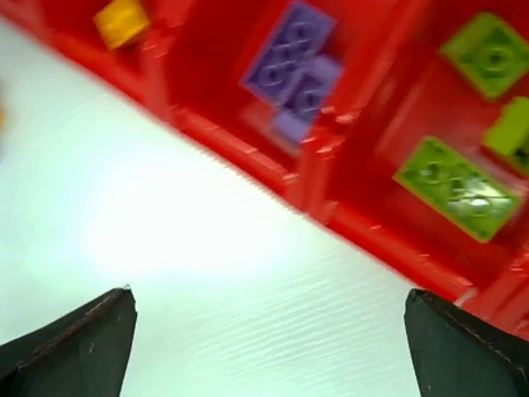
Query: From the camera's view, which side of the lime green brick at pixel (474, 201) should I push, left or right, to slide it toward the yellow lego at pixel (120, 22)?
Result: right
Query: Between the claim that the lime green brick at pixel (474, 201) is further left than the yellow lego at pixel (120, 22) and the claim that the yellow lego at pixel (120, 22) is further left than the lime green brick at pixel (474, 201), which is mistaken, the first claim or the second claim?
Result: the first claim
